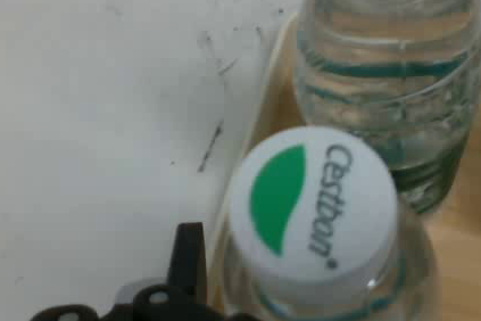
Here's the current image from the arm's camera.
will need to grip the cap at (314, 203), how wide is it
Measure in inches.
About 1.2 inches.
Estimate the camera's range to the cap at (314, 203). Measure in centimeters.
I'd estimate 12.7 centimeters.
